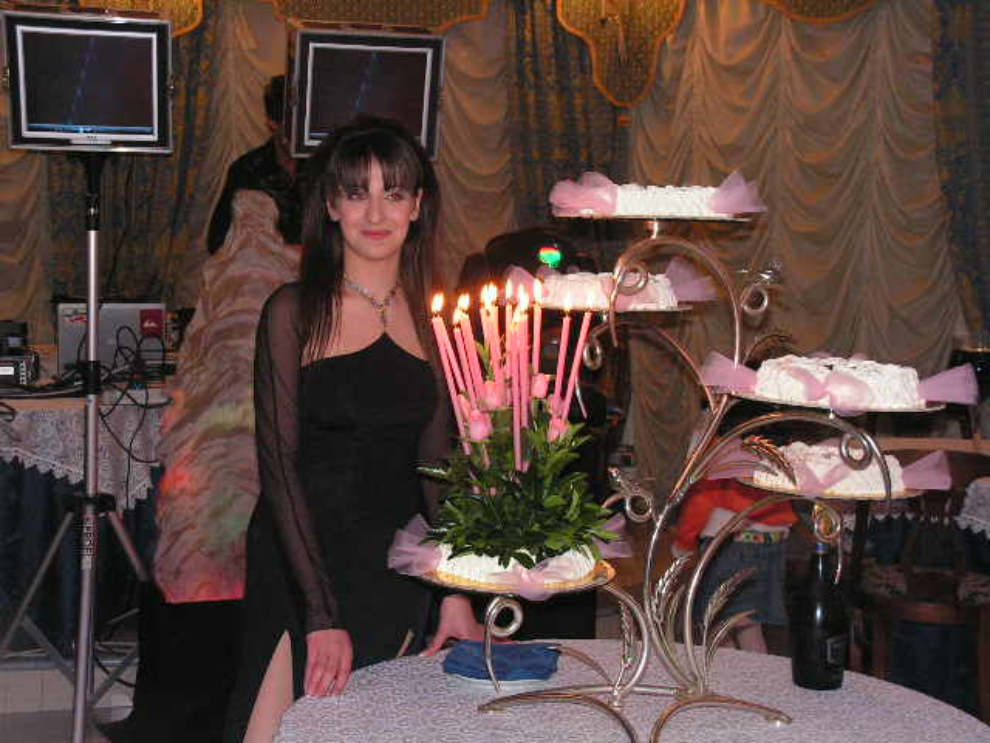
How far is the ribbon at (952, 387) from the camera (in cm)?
267.0
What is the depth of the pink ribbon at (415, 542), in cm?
288.0
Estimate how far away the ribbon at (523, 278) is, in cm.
315.0
